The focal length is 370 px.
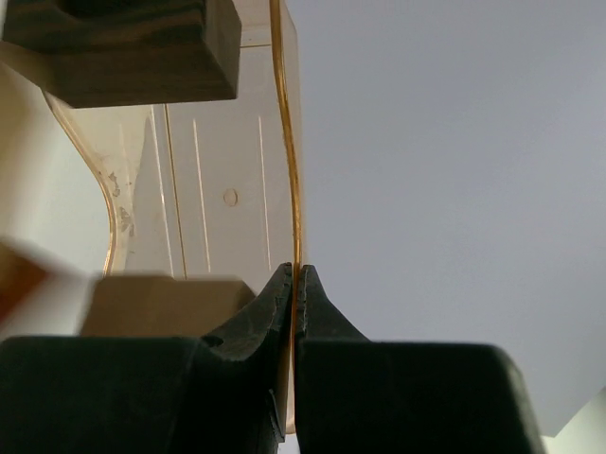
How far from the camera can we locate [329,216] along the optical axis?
0.558 metres

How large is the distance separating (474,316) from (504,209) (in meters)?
0.194

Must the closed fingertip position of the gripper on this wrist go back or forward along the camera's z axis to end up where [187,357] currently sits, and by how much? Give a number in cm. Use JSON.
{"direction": "back", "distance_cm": 11.6}

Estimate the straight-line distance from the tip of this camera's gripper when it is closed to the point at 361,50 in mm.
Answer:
416

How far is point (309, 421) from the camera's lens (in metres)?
0.029

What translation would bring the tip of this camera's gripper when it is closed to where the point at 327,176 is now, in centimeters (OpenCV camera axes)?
(2.9, -8.8, 38.6)

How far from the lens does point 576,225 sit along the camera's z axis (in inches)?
22.76

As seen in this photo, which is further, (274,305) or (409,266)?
(409,266)

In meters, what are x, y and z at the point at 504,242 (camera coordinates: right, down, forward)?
(0.308, 0.028, 0.587)

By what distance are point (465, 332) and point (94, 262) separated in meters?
0.582

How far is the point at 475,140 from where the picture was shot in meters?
0.527

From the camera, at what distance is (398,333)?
0.643 m

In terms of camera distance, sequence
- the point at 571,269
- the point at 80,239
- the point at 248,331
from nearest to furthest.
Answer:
1. the point at 248,331
2. the point at 80,239
3. the point at 571,269

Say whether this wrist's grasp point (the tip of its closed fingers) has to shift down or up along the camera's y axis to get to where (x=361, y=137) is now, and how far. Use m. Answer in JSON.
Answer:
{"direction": "up", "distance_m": 0.140}

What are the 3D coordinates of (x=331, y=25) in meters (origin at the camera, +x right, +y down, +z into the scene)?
(0.027, -0.251, 0.463)

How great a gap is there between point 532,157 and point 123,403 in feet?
2.041

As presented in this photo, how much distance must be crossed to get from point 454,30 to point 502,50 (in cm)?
7.2

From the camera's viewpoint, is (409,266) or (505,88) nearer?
(505,88)

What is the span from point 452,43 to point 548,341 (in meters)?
0.542

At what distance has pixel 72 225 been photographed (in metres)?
0.312

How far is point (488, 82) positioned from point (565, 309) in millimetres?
419

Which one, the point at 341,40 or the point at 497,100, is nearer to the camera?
the point at 341,40

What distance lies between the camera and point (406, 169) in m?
0.537

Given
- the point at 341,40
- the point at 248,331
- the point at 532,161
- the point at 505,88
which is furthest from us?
the point at 532,161

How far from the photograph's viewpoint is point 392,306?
2.049ft

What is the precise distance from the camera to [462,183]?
0.550 meters

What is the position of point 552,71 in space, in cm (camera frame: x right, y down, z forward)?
(32.6, -20.7, 49.5)
